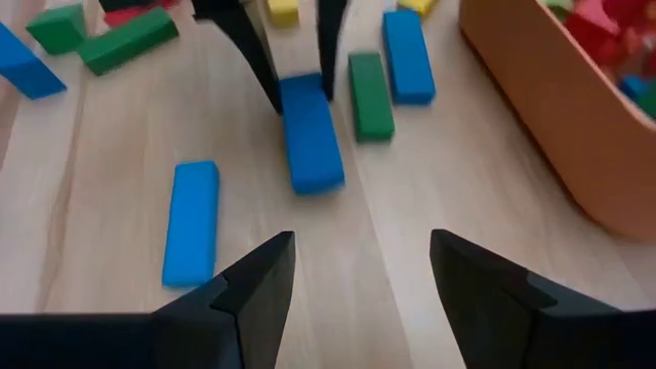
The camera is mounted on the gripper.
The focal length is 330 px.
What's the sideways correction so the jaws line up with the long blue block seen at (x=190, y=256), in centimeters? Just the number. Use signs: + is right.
-8.8

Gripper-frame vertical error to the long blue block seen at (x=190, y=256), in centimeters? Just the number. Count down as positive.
4.5

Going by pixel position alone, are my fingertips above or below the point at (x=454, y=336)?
above

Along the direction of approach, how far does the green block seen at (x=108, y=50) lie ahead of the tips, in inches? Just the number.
6.9

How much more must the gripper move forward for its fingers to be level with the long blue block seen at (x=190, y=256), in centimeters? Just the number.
6.1

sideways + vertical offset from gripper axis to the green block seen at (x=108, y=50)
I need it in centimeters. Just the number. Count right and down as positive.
(-18.1, -6.4)

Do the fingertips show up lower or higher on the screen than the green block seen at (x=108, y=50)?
lower

